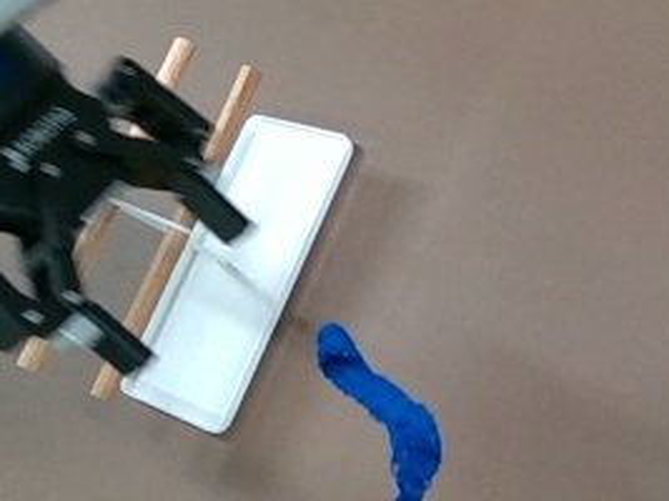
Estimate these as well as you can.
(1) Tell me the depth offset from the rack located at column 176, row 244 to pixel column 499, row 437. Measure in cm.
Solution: -11.2 cm.
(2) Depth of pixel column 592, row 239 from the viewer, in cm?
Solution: 63.2 cm.
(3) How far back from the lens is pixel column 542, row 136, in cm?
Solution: 68.0 cm.
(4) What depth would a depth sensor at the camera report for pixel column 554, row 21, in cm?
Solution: 71.0 cm.
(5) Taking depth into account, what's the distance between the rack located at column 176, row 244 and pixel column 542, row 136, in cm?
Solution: 27.6 cm.
